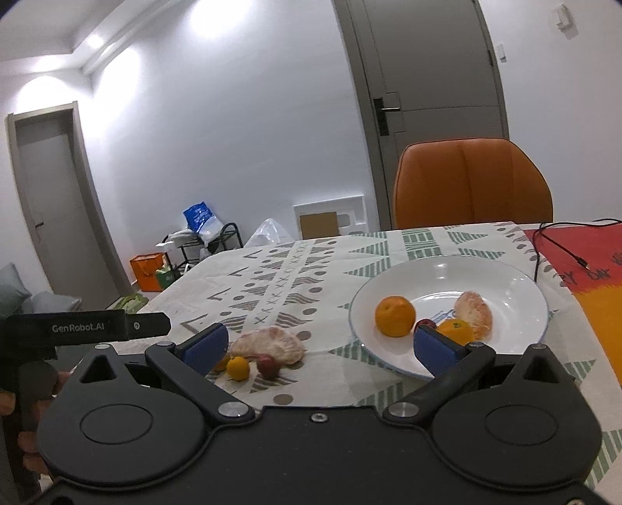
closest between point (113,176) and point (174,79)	point (174,79)
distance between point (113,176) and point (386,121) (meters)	2.40
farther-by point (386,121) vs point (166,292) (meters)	1.00
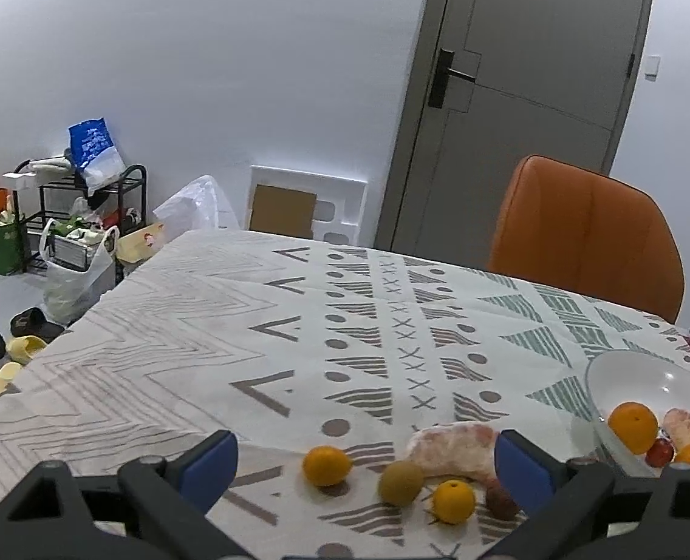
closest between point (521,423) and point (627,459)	point (627,459)
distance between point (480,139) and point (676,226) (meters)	0.80
